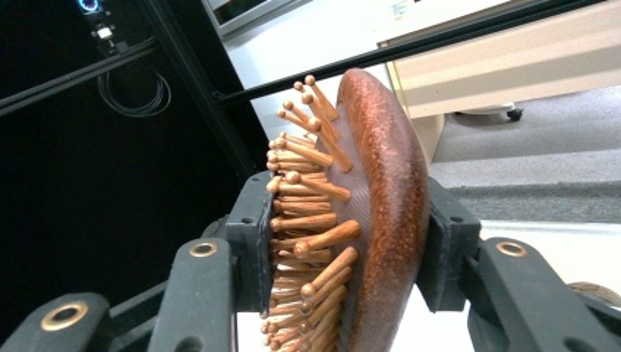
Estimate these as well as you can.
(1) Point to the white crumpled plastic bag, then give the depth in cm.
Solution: No white crumpled plastic bag in this image.
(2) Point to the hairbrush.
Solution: (366, 213)
